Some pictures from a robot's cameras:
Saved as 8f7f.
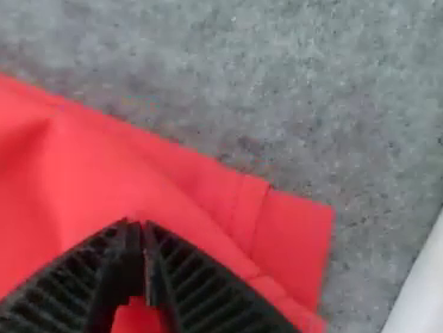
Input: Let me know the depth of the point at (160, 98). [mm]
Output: 161 mm
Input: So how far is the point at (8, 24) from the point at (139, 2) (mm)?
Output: 38 mm
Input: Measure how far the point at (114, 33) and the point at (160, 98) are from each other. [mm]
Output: 23 mm
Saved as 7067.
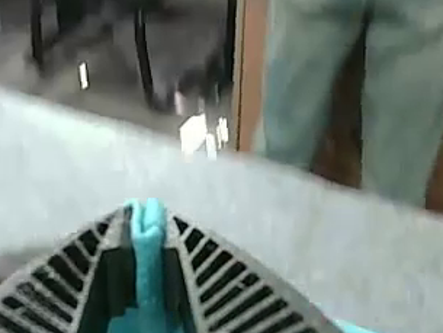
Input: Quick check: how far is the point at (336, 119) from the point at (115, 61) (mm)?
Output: 1214 mm
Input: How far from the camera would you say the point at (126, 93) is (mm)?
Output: 2179 mm
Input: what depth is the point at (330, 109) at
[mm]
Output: 1248 mm
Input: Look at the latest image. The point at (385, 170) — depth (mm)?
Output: 1202 mm
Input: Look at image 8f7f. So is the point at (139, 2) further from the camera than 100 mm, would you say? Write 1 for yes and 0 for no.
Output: 1
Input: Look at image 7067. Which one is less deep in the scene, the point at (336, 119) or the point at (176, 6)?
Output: the point at (336, 119)
